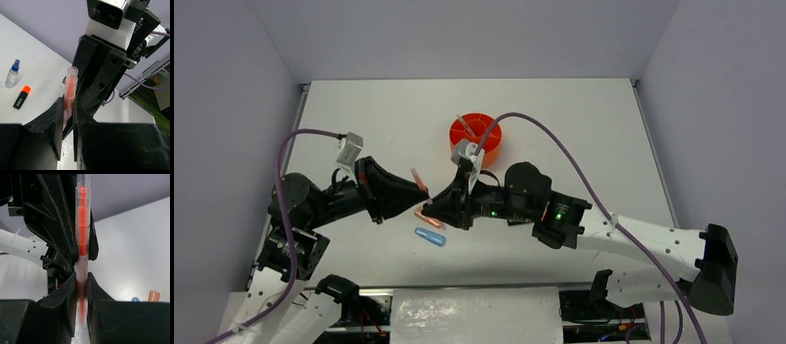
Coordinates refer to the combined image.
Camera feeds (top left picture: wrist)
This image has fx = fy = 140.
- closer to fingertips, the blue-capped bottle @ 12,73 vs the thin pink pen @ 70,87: thin pink pen
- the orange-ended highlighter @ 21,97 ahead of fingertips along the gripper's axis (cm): 20.7
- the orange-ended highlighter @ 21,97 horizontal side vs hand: left
